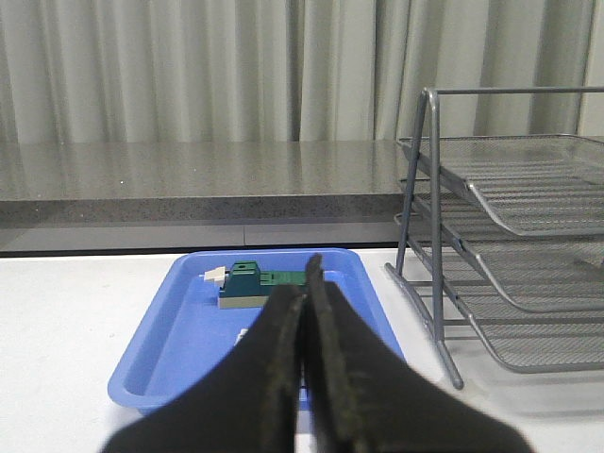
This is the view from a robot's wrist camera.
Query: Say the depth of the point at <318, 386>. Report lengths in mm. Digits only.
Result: 86
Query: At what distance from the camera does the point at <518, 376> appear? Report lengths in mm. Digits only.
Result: 453
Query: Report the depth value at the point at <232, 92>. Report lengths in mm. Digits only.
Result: 1213
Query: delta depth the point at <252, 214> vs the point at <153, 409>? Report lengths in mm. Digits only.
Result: 377
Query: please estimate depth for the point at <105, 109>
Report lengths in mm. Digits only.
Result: 1261
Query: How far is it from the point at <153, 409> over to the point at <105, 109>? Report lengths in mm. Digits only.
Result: 1069
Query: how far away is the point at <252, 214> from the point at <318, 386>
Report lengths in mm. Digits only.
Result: 669
